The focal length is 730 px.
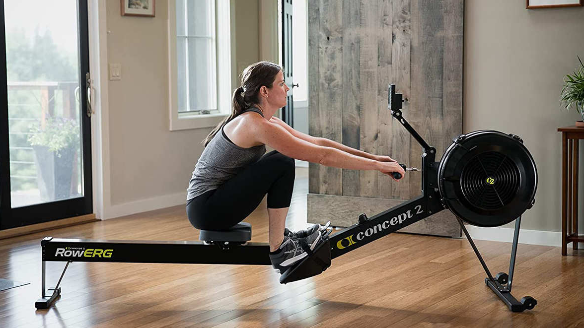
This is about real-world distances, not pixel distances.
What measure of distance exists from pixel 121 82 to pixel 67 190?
92 cm

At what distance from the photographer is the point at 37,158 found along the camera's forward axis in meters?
5.05

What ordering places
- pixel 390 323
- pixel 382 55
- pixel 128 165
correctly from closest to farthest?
1. pixel 390 323
2. pixel 382 55
3. pixel 128 165

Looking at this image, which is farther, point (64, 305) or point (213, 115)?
point (213, 115)

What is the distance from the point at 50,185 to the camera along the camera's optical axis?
516cm

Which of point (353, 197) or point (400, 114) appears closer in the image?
point (400, 114)

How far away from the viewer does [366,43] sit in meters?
4.87

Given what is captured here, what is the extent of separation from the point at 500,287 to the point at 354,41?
216 cm

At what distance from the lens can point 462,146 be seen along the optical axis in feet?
10.2

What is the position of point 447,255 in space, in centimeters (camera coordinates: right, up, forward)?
(89, -52, 421)

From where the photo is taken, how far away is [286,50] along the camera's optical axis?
7.70 meters

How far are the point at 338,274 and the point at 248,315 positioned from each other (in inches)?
31.9

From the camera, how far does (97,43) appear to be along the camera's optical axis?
5340mm

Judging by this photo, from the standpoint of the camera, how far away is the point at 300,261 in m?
3.11

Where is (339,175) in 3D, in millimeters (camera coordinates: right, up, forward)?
(330, -82, 5056)

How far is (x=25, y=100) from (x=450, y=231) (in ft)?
9.68

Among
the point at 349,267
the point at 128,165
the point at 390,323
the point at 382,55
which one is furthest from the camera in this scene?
the point at 128,165

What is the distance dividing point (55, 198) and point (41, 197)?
132mm

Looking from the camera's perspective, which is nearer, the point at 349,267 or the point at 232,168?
the point at 232,168

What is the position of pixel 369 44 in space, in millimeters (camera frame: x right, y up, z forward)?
(510, 787, 4860)

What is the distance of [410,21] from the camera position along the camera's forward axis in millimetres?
4702

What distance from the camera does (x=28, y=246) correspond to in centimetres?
452

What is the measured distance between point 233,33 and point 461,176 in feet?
12.6
